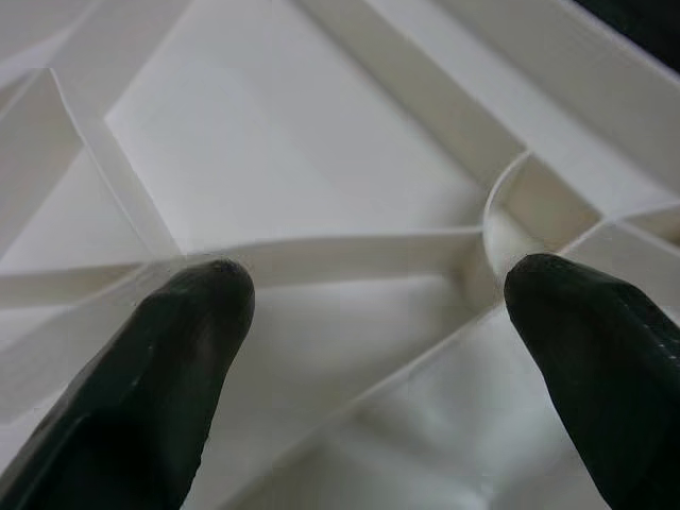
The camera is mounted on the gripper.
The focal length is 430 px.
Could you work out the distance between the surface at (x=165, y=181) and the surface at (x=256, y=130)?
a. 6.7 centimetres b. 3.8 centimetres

b

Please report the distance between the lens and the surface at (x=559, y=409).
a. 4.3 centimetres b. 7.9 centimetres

b

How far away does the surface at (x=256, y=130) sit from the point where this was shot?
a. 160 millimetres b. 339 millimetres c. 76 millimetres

a

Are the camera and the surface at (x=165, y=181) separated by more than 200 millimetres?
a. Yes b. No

b

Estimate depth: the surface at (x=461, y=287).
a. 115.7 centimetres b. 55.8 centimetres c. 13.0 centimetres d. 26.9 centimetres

c

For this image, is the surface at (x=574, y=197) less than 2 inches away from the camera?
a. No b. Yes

a

